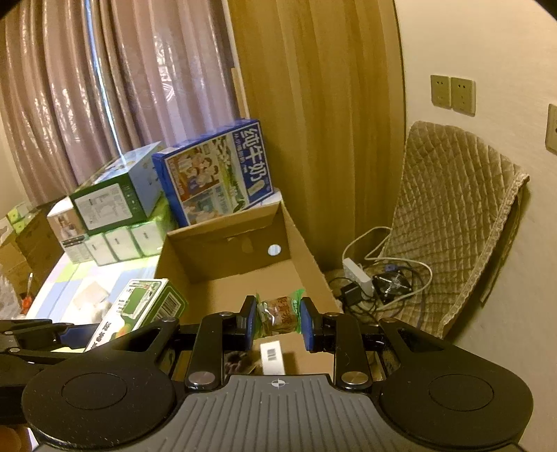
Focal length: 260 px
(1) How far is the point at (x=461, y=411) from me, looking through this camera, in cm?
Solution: 3.8 cm
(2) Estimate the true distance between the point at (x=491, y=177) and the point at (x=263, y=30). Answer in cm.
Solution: 65.8 cm
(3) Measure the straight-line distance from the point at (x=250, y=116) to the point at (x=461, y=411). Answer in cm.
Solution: 75.6 cm
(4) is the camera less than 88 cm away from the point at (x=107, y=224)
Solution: Yes
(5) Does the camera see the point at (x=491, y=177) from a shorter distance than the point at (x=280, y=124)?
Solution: Yes
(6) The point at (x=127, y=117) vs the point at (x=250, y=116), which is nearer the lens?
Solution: The point at (x=250, y=116)
